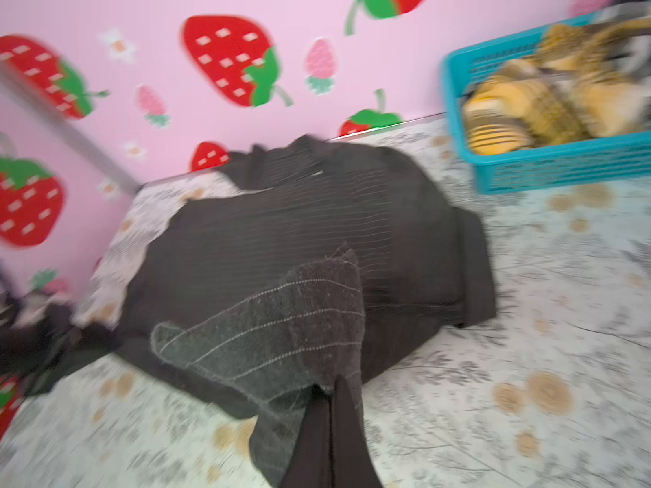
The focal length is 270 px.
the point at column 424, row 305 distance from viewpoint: 36.3 centimetres
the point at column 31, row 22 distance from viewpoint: 51.8 centimetres
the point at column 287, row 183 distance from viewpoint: 59.0 centimetres
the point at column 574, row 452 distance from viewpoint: 25.8 centimetres
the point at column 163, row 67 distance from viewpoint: 56.6 centimetres
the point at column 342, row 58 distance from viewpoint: 51.4 centimetres
